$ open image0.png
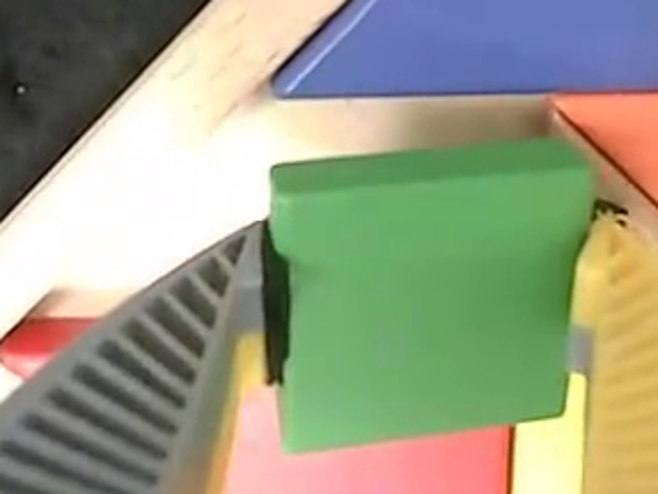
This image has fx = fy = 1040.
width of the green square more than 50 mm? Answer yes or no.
no

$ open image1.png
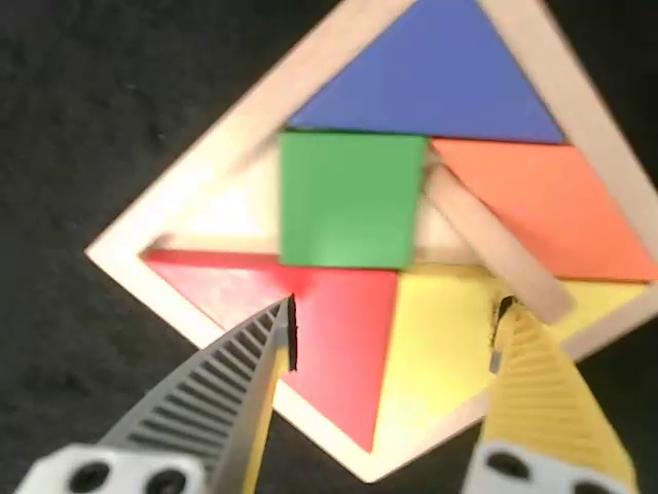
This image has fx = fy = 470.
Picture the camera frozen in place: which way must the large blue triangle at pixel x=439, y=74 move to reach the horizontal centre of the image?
left

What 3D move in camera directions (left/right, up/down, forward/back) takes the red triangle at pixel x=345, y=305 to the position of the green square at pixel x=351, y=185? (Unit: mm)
right 0, up 31, back 15

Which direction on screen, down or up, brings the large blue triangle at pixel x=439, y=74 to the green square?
down

